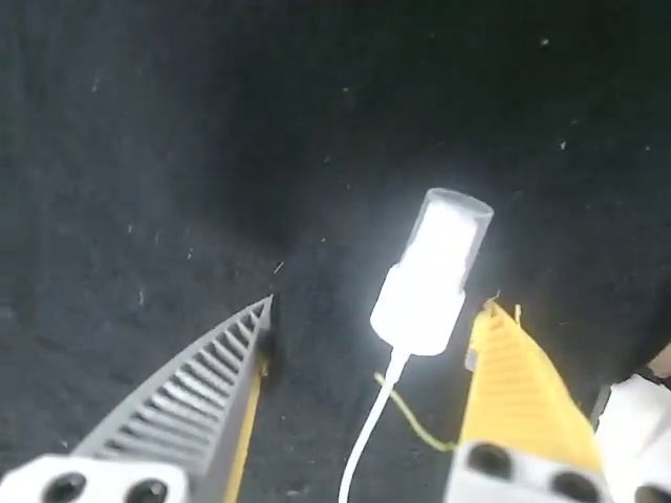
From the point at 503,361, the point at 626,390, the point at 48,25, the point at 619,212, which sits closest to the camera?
the point at 503,361

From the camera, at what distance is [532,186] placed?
0.150 meters

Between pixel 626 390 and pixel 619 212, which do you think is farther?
pixel 626 390

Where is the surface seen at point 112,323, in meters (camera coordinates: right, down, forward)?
(-0.075, 0.028, 0.170)

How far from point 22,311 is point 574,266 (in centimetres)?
19.1

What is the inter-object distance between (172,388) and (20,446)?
14.7cm

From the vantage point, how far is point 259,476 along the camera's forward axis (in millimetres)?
203

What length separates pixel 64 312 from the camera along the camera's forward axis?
16.8 cm

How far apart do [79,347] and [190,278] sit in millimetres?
52

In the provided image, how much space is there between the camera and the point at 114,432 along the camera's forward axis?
85 millimetres

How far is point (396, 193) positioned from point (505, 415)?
0.253 feet

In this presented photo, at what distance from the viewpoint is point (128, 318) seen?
6.66 inches

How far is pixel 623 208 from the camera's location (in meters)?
0.153

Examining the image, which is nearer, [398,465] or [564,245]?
[564,245]

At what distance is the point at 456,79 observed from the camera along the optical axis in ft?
0.448

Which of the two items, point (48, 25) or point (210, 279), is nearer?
point (48, 25)

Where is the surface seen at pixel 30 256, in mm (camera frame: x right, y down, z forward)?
(-98, 4, 159)

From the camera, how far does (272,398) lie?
18.5cm

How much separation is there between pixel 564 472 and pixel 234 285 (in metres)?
0.114

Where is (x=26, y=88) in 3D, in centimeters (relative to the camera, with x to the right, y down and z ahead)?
(-8.6, -4.5, 13.7)

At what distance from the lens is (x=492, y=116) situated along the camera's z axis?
141 mm

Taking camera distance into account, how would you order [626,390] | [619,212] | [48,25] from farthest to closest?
[626,390], [619,212], [48,25]

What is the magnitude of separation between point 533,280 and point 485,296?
0.054 feet
